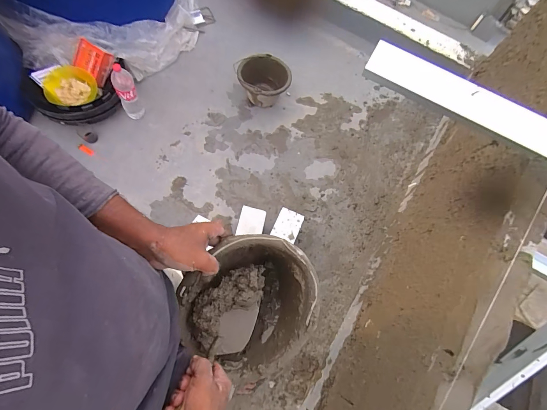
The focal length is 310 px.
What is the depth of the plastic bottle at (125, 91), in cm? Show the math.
Edge pixels: (114, 63), (139, 119)
Physical size ≈ 27.6 cm
Apparent size = √((139 - 114)² + (119 - 63)²) = 61 px
Distance from the camera = focal length · physical size / apparent size = 310 · 27.6 / 61 = 140.3 cm
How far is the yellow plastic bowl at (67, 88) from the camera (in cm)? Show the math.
Edge pixels: (42, 87), (98, 87)
Physical size ≈ 26.4 cm
Apparent size = 98 - 42 = 56 px
Distance from the camera = focal length · physical size / apparent size = 310 · 26.4 / 56 = 146.1 cm
